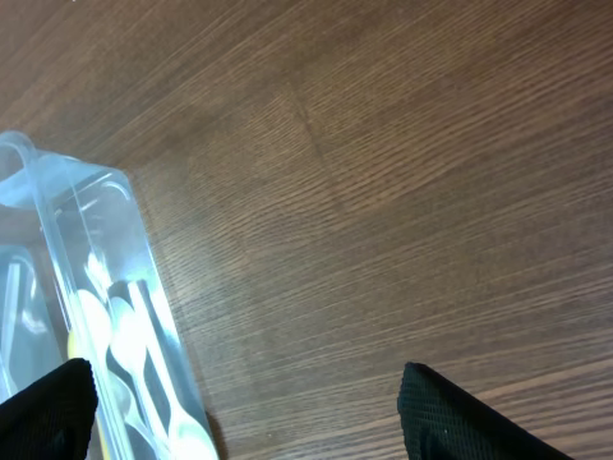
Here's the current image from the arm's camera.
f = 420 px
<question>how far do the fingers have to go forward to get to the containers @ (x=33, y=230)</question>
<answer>Still 26.7 centimetres.</answer>
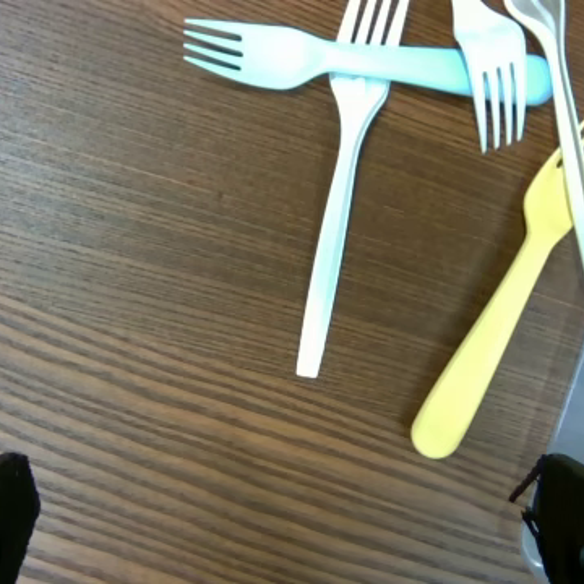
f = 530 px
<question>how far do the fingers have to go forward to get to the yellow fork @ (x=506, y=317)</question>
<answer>Still 12.4 centimetres.</answer>
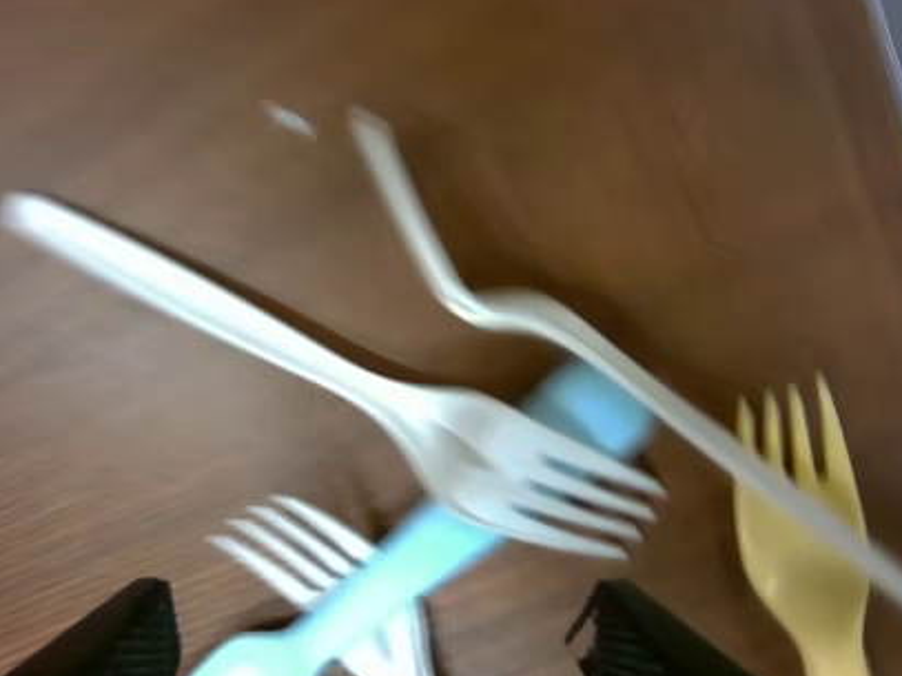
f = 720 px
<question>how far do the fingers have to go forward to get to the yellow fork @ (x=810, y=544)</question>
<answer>Still 5.0 centimetres.</answer>
